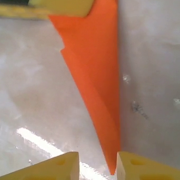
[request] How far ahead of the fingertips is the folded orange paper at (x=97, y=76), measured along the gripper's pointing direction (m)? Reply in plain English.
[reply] Looks like 0.053 metres.
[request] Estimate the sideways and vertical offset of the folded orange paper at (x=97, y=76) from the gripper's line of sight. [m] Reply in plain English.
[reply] Needs 0.000 metres to the left and 0.019 metres up to point at the folded orange paper at (x=97, y=76).
